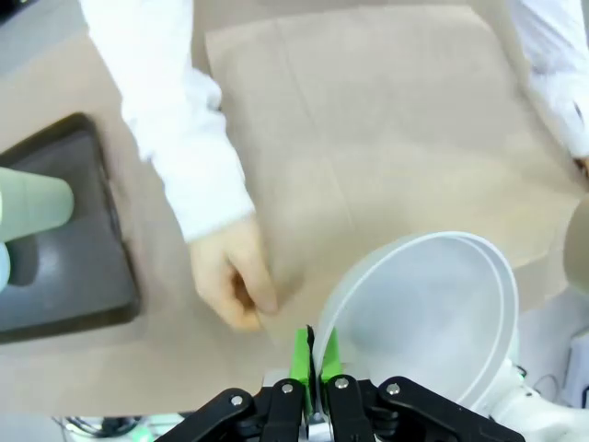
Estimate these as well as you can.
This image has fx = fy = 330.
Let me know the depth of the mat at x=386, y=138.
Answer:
360 mm
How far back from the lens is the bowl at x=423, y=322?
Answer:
165 mm
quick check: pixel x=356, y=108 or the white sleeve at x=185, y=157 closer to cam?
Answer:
The white sleeve at x=185, y=157
